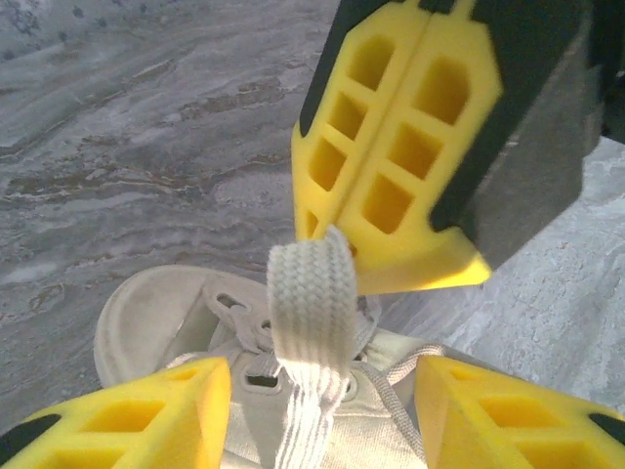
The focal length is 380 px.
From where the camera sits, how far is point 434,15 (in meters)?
0.070

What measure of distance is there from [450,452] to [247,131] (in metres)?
0.343

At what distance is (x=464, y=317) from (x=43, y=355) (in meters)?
0.272

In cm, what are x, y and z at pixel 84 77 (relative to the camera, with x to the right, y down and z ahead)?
(-24.2, -16.4, 39.4)

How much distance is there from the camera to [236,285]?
8.36 inches

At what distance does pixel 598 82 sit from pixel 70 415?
4.63 inches

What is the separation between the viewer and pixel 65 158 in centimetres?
32.3

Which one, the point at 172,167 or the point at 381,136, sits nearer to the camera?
the point at 381,136

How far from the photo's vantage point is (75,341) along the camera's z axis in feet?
0.761

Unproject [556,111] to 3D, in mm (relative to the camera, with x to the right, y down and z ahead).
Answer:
(38, -20, 61)

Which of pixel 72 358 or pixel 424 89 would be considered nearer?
pixel 424 89

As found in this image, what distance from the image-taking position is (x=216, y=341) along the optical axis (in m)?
0.189

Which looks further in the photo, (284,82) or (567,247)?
(284,82)

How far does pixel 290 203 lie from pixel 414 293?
12.3cm

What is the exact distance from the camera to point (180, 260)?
0.901 ft

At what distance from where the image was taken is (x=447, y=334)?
0.860ft

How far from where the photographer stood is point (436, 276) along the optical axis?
0.078m
